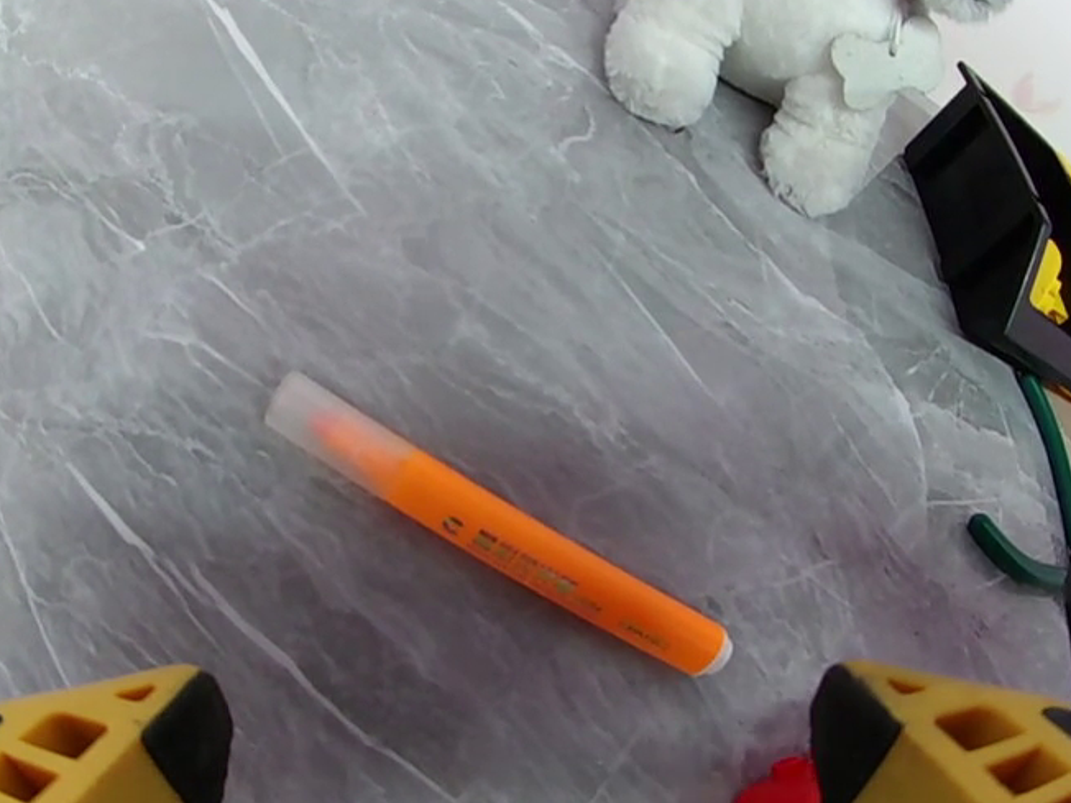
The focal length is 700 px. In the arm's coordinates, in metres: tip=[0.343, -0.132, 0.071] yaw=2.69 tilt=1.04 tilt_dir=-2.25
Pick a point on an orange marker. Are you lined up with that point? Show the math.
Orange marker: at (495, 524)
Going straight down, the gripper lands at: (429, 714)
Offset right in the image: about 0.010 m
Offset up in the image: about 0.045 m
Image right, in the arm's axes = (cos(yaw), sin(yaw)) = (cos(2.69), sin(2.69)) = (-0.900, 0.436)
Image up, in the arm's axes = (-sin(yaw), cos(yaw)) = (-0.436, -0.900)
Move = offset right * image right + offset up * image up = 0.010 * (-0.900, 0.436) + 0.045 * (-0.436, -0.900) = (-0.029, -0.036) m
New position = tip + move = (0.343, -0.132) + (-0.029, -0.036) = (0.314, -0.168) m
Distance to move = sqrt((-0.029)^2 + (-0.036)^2) = 0.046 m
Lined up (within 0.02 m)? 0.046 >= 0.02, so no
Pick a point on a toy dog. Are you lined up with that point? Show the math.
Toy dog: at (807, 4)
Going straight down, the gripper lands at: (429, 714)
Offset right in the image: about 0.107 m
Offset up in the image: about 0.234 m
Image right, in the arm's axes = (cos(yaw), sin(yaw)) = (cos(2.69), sin(2.69)) = (-0.900, 0.436)
Image up, in the arm's axes = (-sin(yaw), cos(yaw)) = (-0.436, -0.900)
Move = offset right * image right + offset up * image up = 0.107 * (-0.900, 0.436) + 0.234 * (-0.436, -0.900) = (-0.198, -0.164) m
New position = tip + move = (0.343, -0.132) + (-0.198, -0.164) = (0.145, -0.296) m
Distance to move = sqrt((-0.198)^2 + (-0.164)^2) = 0.257 m
Lined up (within 0.02 m)? 0.257 >= 0.02, so no
